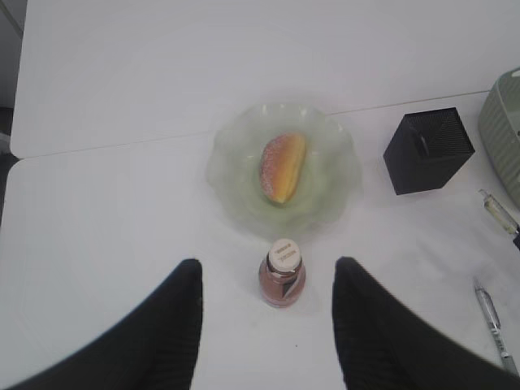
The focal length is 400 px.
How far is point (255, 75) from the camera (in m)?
0.711
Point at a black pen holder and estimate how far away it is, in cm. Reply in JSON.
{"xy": [431, 145], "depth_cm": 52.0}
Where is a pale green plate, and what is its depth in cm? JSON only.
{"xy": [331, 172], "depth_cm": 60.1}
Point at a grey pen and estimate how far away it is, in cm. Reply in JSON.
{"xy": [484, 300], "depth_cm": 52.4}
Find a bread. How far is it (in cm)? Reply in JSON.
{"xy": [284, 152], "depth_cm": 56.8}
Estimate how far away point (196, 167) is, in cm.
63.0
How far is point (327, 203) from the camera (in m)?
0.571
